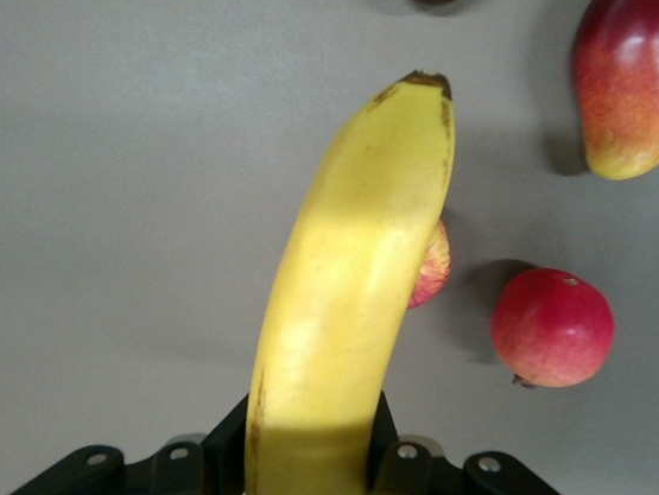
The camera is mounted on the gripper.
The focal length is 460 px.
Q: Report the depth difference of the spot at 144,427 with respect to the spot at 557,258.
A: The spot at 144,427 is farther by 9.6 centimetres.
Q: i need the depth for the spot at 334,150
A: It's 13.1 centimetres away.
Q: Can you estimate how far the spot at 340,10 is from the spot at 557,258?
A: I'd say 23.6 centimetres.
